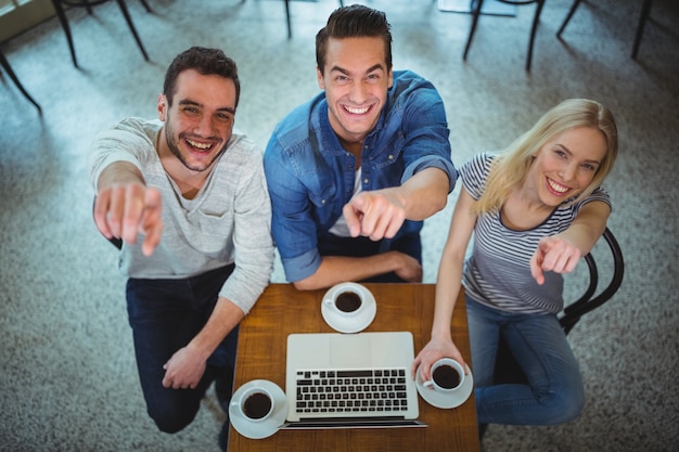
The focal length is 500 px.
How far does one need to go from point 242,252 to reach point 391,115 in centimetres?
61

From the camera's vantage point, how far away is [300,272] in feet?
4.69

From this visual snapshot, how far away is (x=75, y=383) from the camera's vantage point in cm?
200

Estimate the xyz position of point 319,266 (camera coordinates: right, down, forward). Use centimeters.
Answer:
(-6, 12, 148)

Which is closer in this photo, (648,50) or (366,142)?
(366,142)

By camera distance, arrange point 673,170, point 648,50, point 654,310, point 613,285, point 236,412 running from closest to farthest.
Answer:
1. point 236,412
2. point 613,285
3. point 654,310
4. point 673,170
5. point 648,50

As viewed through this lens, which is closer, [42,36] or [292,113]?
[292,113]

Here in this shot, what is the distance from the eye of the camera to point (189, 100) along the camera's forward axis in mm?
1381

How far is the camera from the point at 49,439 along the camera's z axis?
1873mm

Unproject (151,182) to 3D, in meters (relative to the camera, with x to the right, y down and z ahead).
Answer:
(-0.54, -0.12, 1.43)

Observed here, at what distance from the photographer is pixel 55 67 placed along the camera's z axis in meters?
3.12

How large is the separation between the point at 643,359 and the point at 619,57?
6.52 ft

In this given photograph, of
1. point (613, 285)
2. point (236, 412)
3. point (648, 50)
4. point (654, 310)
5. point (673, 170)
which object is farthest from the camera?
point (648, 50)

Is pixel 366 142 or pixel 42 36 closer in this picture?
pixel 366 142

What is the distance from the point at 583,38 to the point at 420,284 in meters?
2.65

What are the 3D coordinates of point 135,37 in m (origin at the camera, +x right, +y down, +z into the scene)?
(-1.26, -1.16, 3.08)

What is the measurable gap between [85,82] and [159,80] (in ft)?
1.51

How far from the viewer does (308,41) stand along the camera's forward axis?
3.27 m

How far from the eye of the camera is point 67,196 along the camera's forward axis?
2539mm

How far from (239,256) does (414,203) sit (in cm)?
65

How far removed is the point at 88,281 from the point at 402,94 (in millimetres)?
1659

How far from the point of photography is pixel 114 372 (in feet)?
6.63

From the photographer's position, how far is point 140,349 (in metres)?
1.64
